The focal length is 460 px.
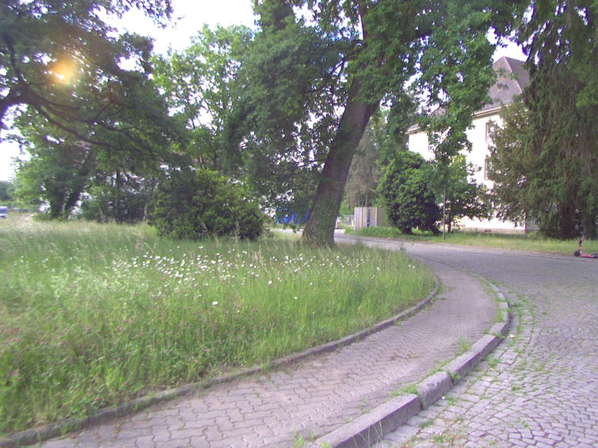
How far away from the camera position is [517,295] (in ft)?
32.6

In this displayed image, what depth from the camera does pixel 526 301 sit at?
904cm

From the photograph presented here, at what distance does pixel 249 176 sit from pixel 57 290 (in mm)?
12313

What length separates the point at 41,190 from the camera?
41593 mm

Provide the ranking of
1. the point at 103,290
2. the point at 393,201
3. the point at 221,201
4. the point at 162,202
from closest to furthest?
the point at 103,290 < the point at 221,201 < the point at 162,202 < the point at 393,201

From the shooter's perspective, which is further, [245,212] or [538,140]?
[538,140]

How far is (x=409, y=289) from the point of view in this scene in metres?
8.10

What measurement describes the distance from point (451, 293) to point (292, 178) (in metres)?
11.8

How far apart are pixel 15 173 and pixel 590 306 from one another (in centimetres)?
4326

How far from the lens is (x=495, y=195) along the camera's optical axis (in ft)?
106

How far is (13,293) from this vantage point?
468 cm

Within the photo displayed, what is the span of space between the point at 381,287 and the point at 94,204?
111 ft

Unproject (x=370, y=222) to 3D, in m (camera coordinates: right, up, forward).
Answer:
(7.21, 0.13, 45.43)

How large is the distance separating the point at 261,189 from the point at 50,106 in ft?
35.5

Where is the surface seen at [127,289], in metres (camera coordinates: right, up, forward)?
(-1.88, -0.69, 5.04)

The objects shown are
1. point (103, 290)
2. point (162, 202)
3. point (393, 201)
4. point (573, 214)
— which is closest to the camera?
point (103, 290)

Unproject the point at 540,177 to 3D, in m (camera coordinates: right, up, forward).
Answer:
(14.40, 2.70, 26.96)

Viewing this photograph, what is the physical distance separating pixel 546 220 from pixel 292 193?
17.9 meters

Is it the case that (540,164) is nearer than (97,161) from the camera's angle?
No

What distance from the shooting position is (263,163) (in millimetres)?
17117

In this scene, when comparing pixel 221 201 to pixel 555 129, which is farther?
pixel 555 129

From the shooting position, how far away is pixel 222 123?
14.5 meters

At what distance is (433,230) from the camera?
120ft
